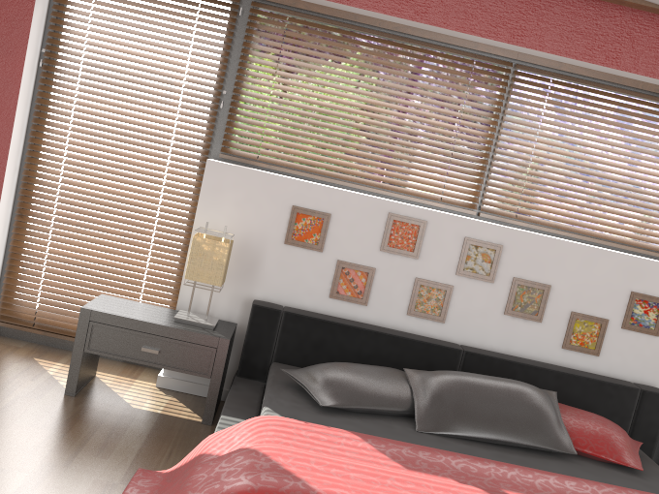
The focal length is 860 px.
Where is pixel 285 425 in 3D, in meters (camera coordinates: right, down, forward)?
(-0.16, 0.66, 3.16)

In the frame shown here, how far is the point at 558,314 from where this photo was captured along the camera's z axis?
4.44 metres

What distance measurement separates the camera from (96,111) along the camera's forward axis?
4.57m

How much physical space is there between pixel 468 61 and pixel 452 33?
0.19m

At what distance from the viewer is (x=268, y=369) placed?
425cm

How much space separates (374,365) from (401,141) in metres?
1.31

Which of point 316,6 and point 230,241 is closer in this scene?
point 230,241

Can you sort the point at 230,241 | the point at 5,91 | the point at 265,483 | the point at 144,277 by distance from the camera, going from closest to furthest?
the point at 265,483 < the point at 230,241 < the point at 5,91 < the point at 144,277

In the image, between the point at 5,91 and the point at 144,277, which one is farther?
the point at 144,277

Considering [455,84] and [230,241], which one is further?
[455,84]

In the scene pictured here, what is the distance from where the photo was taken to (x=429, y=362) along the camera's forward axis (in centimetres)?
426

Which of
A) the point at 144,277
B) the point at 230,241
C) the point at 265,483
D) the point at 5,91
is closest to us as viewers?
the point at 265,483

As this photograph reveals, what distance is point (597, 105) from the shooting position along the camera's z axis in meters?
4.62

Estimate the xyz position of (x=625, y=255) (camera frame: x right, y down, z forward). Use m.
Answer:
(1.52, 0.04, 4.42)

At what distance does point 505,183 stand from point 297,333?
144 centimetres

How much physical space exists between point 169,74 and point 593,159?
2308mm

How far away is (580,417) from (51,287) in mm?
2846

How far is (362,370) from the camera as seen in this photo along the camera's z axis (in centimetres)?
381

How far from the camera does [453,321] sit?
443 centimetres

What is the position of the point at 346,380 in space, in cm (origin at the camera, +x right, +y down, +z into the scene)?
(7, 57, 368)

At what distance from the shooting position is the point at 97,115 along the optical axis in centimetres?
455

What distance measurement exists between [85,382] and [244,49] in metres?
1.89

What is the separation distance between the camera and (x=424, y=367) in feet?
14.0
